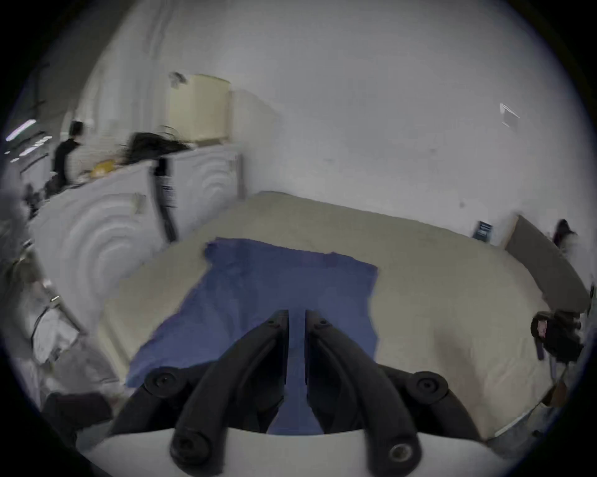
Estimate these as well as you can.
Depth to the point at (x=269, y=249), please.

23.3 in.

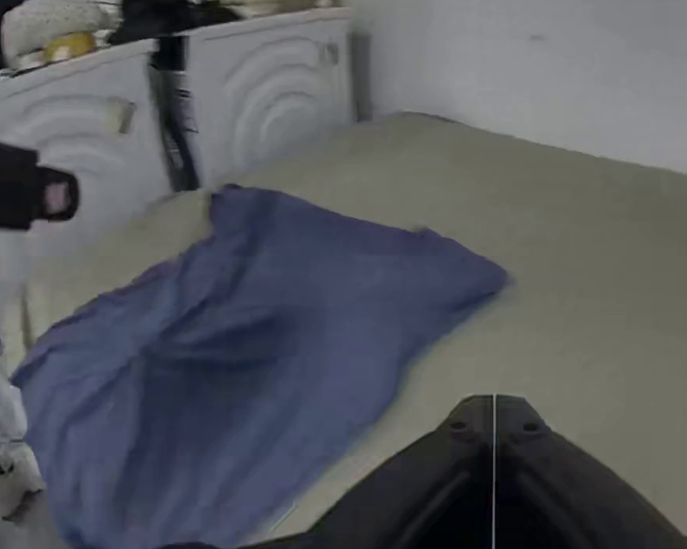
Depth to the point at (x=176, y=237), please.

31.6 in.

